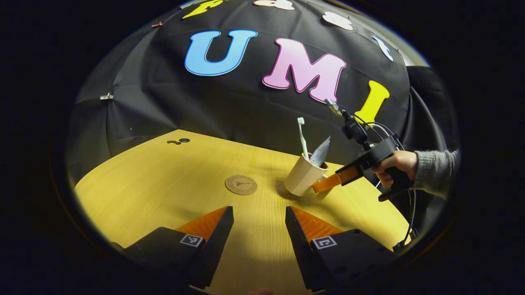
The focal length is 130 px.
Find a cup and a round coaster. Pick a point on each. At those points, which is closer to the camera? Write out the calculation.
Cup: at (304, 174), depth ≈ 29.8 cm
Round coaster: at (240, 184), depth ≈ 35.0 cm
Compare the depths: 29.8 < 35.0
Answer: cup
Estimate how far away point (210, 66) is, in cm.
43.5
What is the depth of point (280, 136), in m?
0.65
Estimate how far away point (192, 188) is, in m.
0.28
